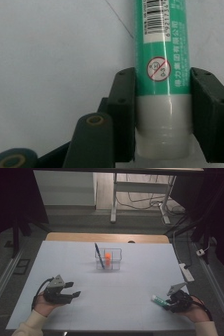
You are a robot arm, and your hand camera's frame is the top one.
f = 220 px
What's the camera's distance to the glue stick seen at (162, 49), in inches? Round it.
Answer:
3 in
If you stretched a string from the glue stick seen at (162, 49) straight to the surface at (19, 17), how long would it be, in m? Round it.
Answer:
0.09 m
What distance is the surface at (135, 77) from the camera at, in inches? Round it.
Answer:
3 in
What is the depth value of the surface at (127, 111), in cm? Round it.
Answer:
7 cm
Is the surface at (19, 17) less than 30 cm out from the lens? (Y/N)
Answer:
Y
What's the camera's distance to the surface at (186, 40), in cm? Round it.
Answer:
8 cm
